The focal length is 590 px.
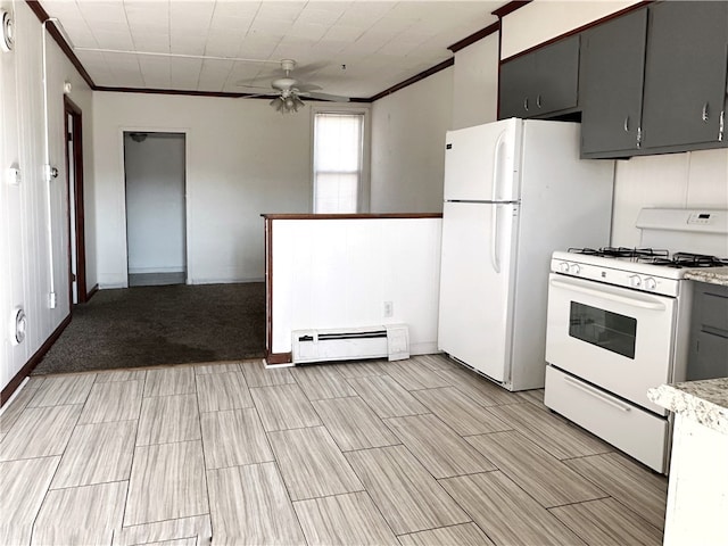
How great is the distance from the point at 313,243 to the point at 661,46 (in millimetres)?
2478

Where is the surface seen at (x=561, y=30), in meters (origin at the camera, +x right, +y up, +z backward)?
(1.25, 1.53, -3.75)

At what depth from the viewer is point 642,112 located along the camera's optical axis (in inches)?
121

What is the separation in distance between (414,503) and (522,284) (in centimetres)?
172

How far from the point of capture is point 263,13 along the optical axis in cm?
435

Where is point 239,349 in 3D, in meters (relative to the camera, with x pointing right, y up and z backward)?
(-0.98, -0.61, -4.69)

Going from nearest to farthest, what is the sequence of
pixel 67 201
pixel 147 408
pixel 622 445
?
pixel 622 445, pixel 147 408, pixel 67 201

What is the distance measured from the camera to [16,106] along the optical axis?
148 inches

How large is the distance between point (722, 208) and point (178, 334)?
415 centimetres

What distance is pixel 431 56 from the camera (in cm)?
562

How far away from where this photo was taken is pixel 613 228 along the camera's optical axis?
3721 millimetres

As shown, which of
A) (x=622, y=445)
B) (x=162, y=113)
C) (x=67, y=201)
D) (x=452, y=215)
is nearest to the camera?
(x=622, y=445)

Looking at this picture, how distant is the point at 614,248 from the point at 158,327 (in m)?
3.94

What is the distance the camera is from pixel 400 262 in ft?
14.9

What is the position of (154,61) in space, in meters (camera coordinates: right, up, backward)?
(-2.13, 2.14, -6.03)

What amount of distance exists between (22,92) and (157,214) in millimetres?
5223

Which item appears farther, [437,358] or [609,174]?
[437,358]

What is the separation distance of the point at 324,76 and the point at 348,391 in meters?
4.14

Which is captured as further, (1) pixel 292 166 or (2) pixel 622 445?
(1) pixel 292 166

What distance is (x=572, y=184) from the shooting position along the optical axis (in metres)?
3.67

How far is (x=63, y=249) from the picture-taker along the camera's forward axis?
17.6 ft

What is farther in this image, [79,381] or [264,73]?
[264,73]

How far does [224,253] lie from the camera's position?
26.6 ft
